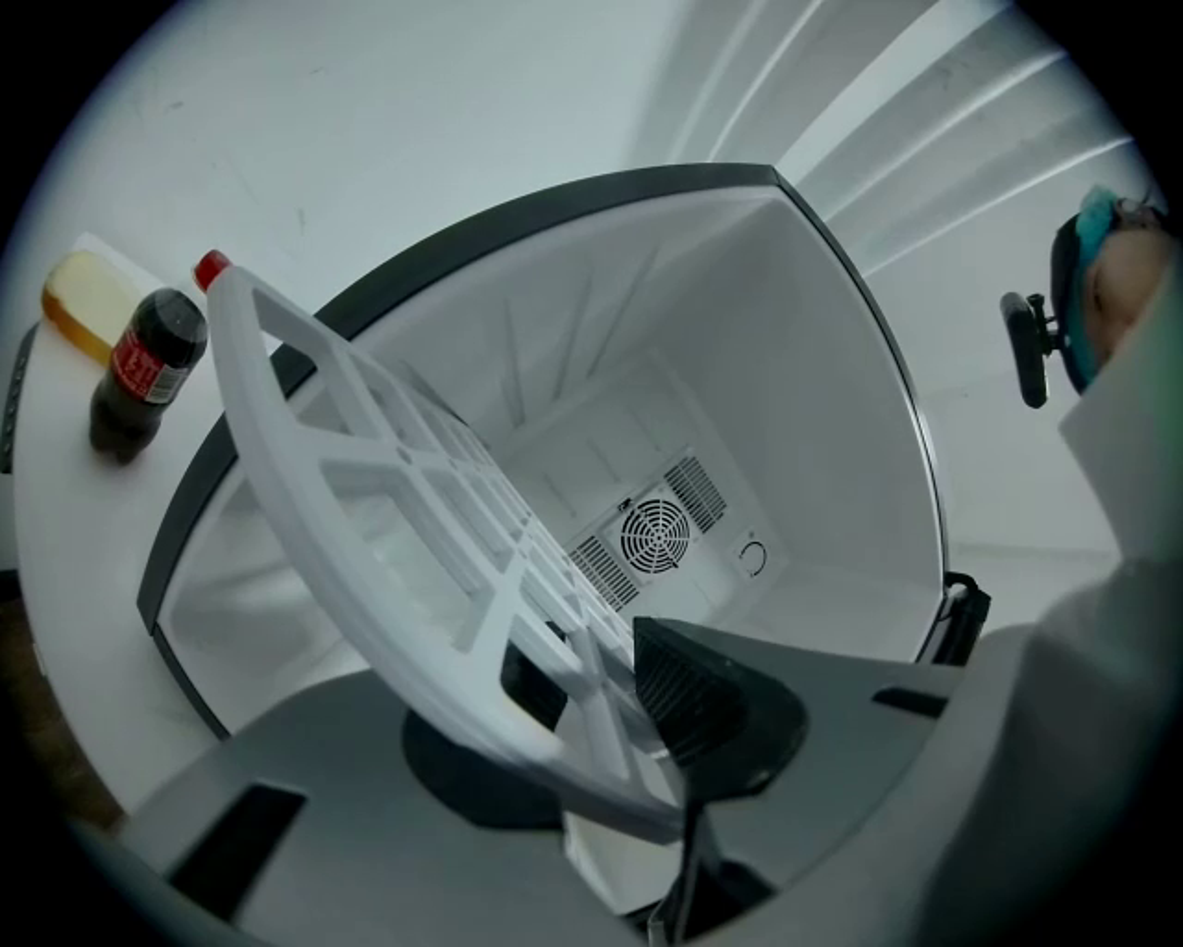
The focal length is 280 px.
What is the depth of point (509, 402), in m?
0.174
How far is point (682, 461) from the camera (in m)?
0.310
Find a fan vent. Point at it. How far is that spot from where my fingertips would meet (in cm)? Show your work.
Where the fingertips would meet: pixel (615, 605), depth ≈ 11.0 cm
Fan vent: pixel (653, 539), depth ≈ 30.0 cm
Ahead = object depth - fingertip depth = 30.0 - 11.0 = 19.0 cm
Right of the fingertips ≈ 5.5 cm
Down from the fingertips ≈ 1.5 cm
Straight-line distance = sqrt(ahead^2 + right^2 + down^2) = sqrt(19.0^2 + 5.5^2 + 1.5^2) = 19.8 cm
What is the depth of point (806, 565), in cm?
30.5
